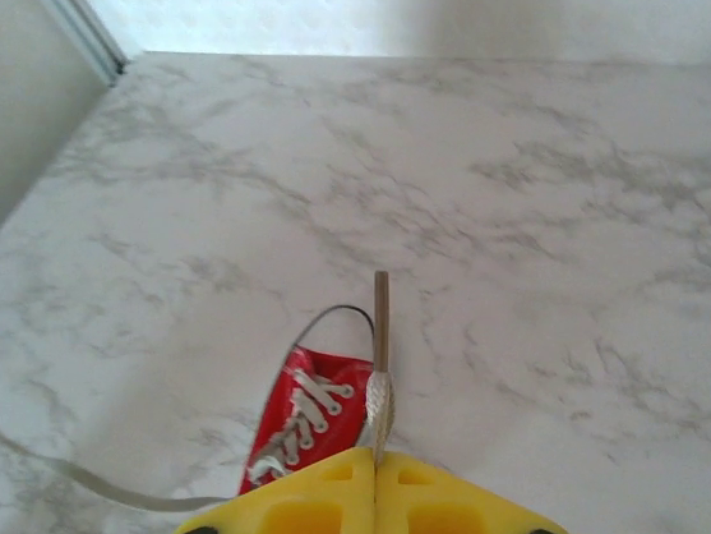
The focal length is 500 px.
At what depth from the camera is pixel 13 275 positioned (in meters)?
0.59

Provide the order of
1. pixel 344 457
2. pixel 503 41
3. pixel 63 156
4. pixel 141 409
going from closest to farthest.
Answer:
1. pixel 344 457
2. pixel 141 409
3. pixel 503 41
4. pixel 63 156

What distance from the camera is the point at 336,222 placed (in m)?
0.51

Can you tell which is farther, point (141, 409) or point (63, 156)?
point (63, 156)

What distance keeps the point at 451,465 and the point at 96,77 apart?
2.621 ft

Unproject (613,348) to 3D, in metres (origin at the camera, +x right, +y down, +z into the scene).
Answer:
(0.198, 0.062, 0.376)

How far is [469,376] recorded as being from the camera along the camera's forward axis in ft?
1.29

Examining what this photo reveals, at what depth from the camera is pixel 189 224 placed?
56.1 cm

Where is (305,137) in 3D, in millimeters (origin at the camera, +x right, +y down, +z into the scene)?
(-57, -150, 591)

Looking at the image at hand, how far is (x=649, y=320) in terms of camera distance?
381 mm

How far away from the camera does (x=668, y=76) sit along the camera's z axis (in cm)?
50.8

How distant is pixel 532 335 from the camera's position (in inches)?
15.65

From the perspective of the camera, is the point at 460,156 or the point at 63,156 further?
the point at 63,156

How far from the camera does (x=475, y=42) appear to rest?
57.8cm

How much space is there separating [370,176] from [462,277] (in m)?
0.16

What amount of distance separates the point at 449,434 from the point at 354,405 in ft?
0.25

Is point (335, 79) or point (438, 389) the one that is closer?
point (438, 389)

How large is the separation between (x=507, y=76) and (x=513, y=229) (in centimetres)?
21.3

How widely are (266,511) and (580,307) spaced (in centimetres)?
38.5

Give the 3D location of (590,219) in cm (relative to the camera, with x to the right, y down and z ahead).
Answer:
(21.0, -4.3, 44.2)

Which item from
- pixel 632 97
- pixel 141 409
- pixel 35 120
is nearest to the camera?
pixel 141 409

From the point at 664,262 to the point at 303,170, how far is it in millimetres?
365

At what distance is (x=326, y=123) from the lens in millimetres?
596
